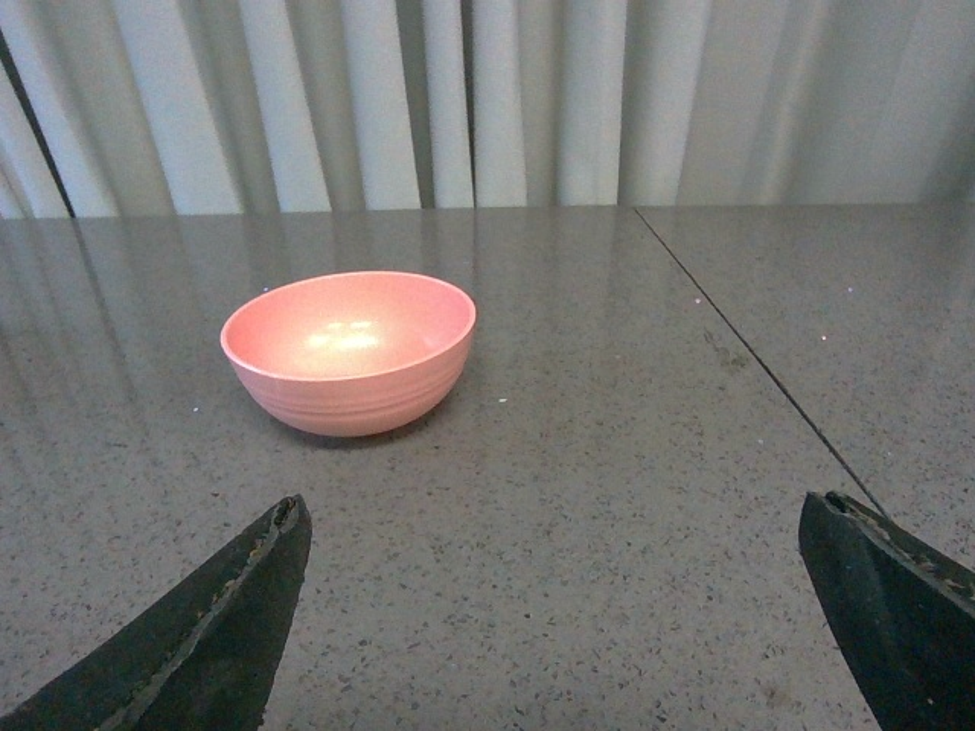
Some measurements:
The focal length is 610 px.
Question: What's the grasp width for the bowl at x=354, y=354? [cm] Just the number.
Answer: 11.5

Question: How far away from the viewer does the bowl at x=354, y=354 sit? [cm] Just the number.
Answer: 39.3

